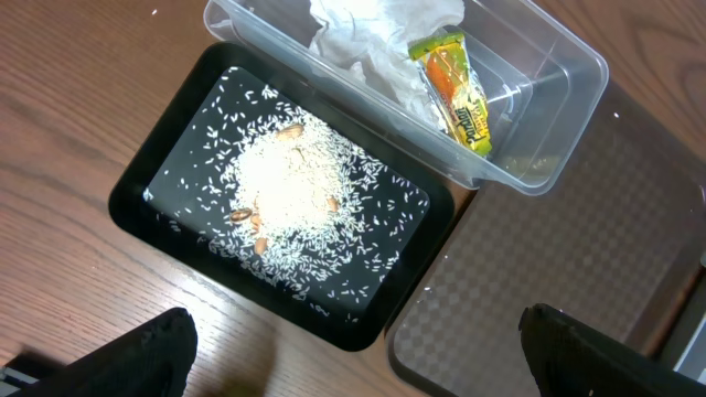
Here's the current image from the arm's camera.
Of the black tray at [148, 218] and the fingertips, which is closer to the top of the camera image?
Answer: the black tray at [148, 218]
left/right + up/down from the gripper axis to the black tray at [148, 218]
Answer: left 19.5cm, then down 9.2cm
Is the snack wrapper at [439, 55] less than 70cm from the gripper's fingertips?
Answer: yes
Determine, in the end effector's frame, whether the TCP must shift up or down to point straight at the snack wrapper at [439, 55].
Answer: up
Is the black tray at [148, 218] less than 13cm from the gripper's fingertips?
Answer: no
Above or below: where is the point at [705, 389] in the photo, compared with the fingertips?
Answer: below
